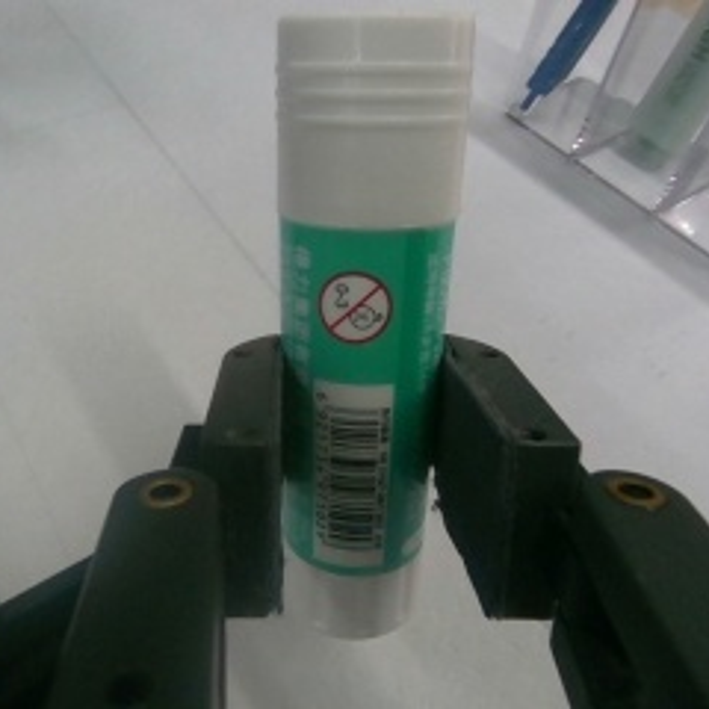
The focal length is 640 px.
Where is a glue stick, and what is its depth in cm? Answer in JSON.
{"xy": [370, 69], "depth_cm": 7.4}
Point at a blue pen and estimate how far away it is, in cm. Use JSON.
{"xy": [568, 39], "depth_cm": 25.1}
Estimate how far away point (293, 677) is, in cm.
14.8
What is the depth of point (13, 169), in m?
0.25
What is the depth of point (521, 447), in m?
0.07
